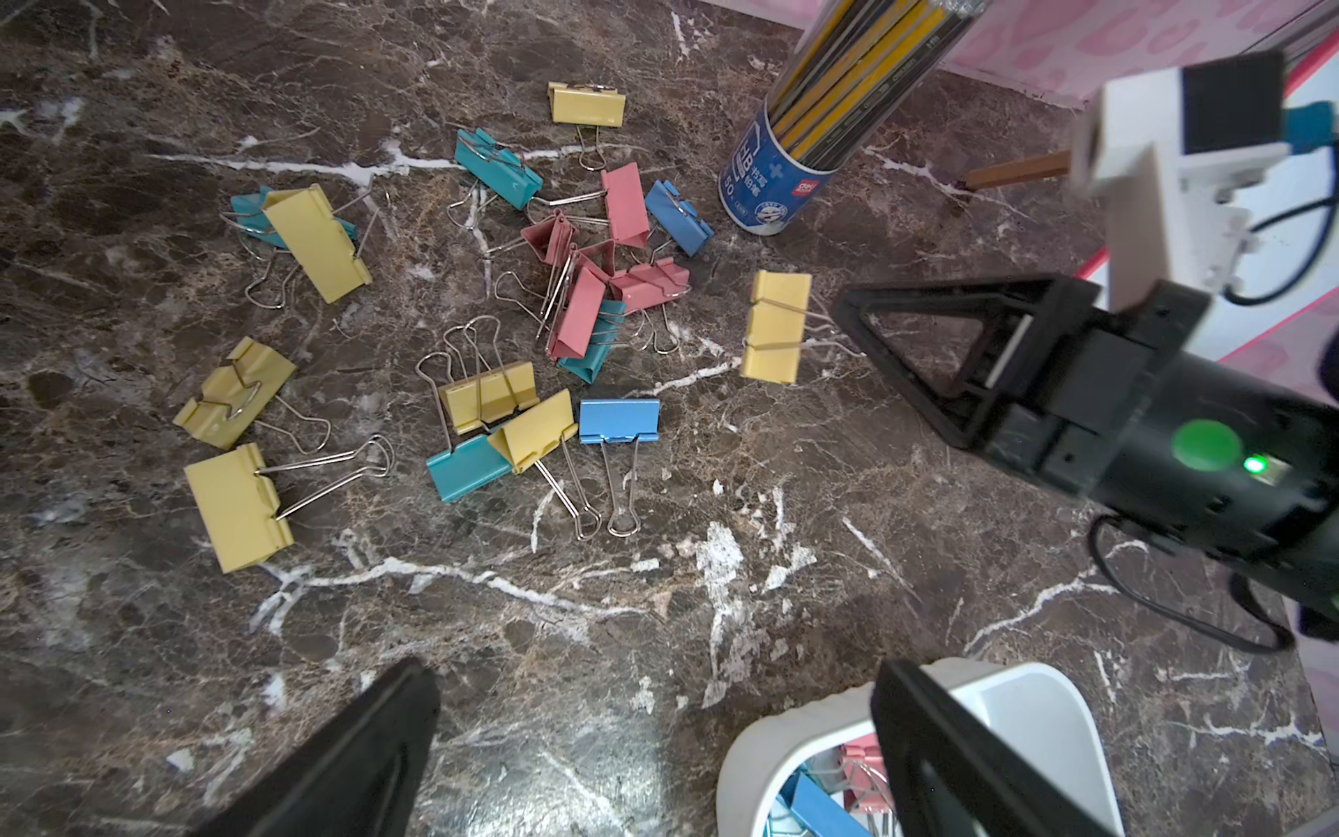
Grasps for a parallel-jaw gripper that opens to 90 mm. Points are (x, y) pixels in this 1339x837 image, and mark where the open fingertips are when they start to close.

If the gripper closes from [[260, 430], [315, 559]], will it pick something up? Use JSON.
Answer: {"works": true}

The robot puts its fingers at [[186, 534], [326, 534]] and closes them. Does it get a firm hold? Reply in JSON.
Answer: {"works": true}

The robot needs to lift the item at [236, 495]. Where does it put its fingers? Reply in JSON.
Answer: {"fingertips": [[244, 589], [270, 433]]}

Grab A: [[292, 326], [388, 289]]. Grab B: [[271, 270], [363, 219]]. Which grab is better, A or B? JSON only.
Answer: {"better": "B", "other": "misses"}

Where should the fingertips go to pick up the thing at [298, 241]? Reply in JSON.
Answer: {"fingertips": [[274, 268], [366, 228]]}

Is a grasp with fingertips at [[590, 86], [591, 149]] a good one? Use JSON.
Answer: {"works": true}

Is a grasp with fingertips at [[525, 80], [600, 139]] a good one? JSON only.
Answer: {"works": false, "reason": "slips"}

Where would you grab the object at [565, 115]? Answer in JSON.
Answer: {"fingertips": [[581, 151], [587, 82]]}

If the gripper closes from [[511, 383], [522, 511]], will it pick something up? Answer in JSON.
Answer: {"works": true}

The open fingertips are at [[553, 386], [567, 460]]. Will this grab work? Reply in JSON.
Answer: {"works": true}

